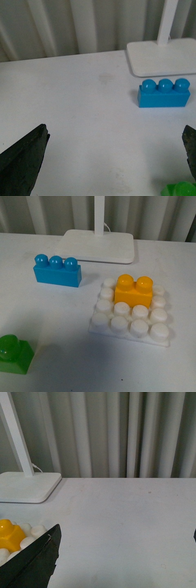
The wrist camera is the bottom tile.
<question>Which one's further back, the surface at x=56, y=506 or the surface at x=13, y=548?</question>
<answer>The surface at x=56, y=506.</answer>
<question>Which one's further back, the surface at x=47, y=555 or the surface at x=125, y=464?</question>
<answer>The surface at x=125, y=464.</answer>
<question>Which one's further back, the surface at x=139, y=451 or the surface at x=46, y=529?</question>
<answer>The surface at x=139, y=451.</answer>
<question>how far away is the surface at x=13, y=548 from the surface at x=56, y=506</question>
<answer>~0.172 metres.</answer>
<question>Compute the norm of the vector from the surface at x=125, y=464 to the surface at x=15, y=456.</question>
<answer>~0.403 metres.</answer>
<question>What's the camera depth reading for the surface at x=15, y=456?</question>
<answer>~0.614 metres.</answer>
